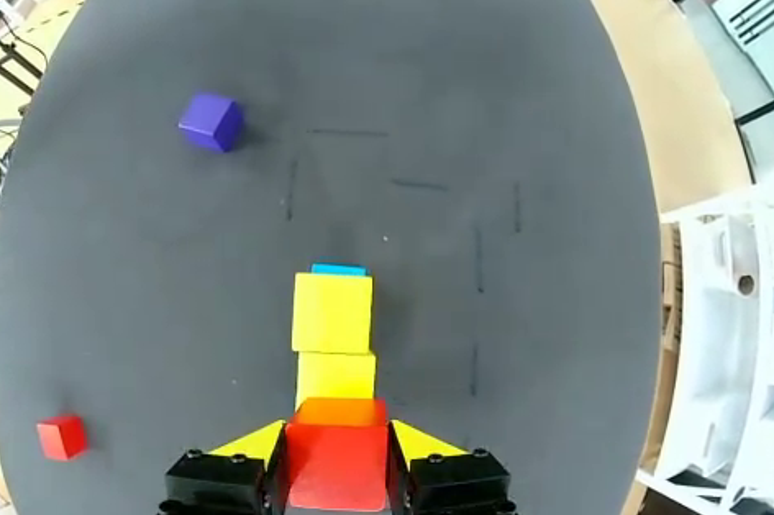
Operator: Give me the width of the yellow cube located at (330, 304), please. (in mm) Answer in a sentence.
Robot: Measured across, the yellow cube located at (330, 304) comes to 29mm.
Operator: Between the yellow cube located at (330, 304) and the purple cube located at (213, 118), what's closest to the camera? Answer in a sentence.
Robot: The yellow cube located at (330, 304) and the purple cube located at (213, 118) differ in depth, and the closer of them is the yellow cube.
